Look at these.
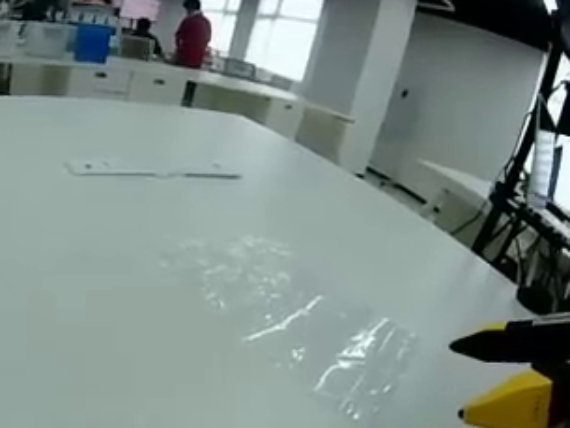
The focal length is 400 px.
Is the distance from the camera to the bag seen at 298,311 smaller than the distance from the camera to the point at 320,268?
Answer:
Yes.
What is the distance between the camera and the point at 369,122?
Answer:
4.69 m.
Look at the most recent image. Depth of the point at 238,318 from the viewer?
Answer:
0.33 m.
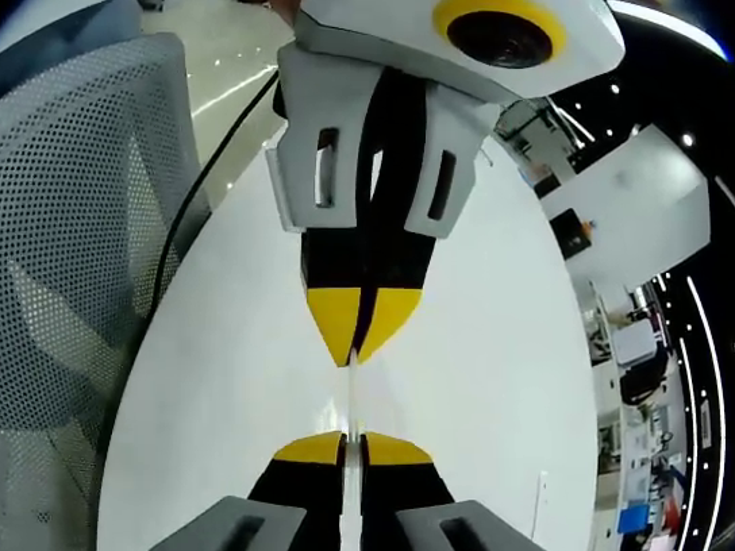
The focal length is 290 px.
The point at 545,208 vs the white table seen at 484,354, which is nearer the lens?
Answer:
The white table seen at 484,354.
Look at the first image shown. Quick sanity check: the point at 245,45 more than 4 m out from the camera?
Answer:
Yes.
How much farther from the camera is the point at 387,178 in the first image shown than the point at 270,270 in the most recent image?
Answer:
5.13 m.
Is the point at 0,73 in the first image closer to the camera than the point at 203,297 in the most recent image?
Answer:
No.
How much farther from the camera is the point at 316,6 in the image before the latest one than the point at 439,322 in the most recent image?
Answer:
5.09 m.
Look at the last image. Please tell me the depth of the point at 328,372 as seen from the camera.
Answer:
0.23 m.
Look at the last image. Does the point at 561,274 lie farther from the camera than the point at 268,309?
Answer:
Yes.
